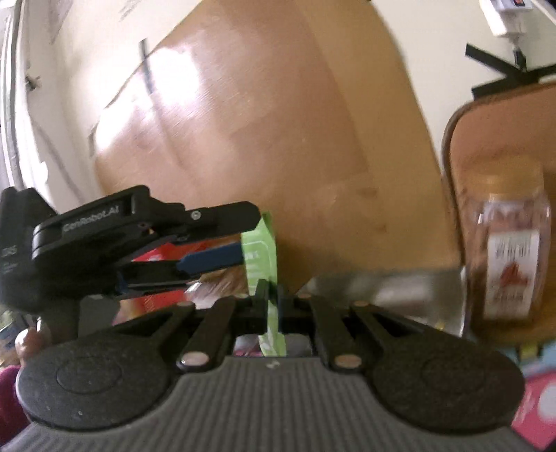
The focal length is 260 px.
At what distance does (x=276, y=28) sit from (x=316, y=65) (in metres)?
0.081

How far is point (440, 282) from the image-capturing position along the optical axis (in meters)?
0.220

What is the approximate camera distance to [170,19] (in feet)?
1.106

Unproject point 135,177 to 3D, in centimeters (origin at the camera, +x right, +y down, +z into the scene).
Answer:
(-31.8, -10.7, 54.1)

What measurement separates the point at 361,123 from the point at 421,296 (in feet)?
0.702

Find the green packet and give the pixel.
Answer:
(259, 250)

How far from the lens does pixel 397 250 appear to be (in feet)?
1.108

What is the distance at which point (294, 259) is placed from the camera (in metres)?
0.423

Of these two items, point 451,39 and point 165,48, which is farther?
point 165,48

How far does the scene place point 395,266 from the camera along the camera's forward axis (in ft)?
1.141

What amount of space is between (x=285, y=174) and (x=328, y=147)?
77 millimetres

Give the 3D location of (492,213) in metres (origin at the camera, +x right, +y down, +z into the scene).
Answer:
(0.202, -0.008, 0.171)

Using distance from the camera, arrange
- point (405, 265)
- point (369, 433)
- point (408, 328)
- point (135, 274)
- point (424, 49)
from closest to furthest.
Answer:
1. point (369, 433)
2. point (408, 328)
3. point (135, 274)
4. point (424, 49)
5. point (405, 265)

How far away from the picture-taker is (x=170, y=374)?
49 millimetres

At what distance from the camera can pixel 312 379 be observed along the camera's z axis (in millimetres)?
49

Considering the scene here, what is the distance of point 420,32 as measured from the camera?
0.206m

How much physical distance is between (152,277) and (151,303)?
283 millimetres

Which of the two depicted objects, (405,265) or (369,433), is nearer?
(369,433)
